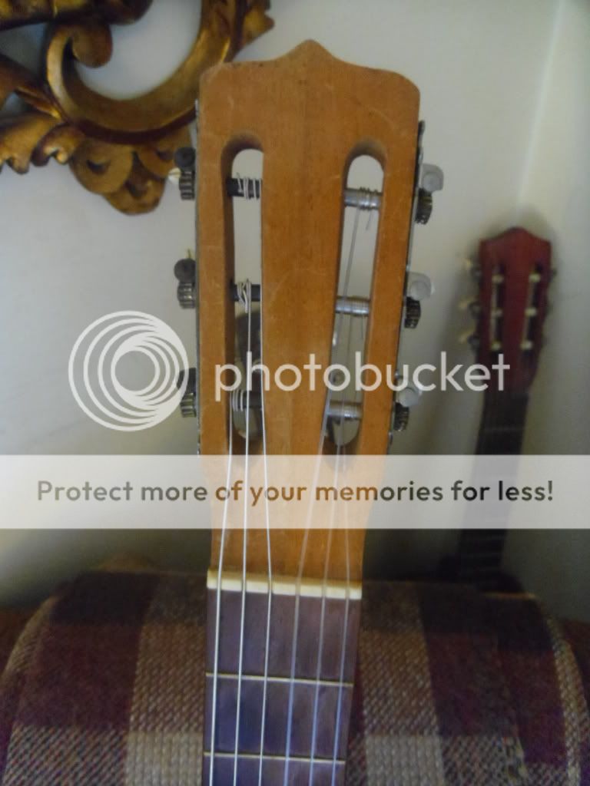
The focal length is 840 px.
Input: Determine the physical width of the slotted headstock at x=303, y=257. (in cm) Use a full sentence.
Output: To fit around the slotted headstock at x=303, y=257, the fingers should spread 7 centimetres.
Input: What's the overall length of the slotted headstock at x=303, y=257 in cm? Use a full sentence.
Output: The span of the slotted headstock at x=303, y=257 along its longest direction is 17 centimetres.
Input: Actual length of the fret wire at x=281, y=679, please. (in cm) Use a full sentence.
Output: Based on the photo, the length of the fret wire at x=281, y=679 is estimated at 5 centimetres.
